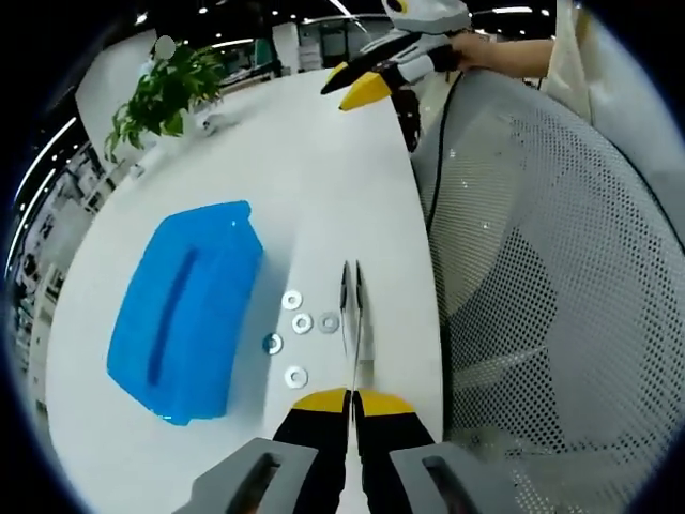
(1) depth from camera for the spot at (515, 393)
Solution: 9.8 centimetres
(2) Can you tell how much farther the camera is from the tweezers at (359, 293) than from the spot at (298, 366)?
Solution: 2.5 centimetres
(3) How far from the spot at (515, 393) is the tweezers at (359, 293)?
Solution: 13.2 centimetres
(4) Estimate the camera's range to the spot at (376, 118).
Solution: 35.1 centimetres
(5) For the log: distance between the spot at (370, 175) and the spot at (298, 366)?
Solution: 21.8 centimetres
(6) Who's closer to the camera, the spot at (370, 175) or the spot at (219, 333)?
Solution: the spot at (219, 333)
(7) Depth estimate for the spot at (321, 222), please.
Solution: 21.3 centimetres
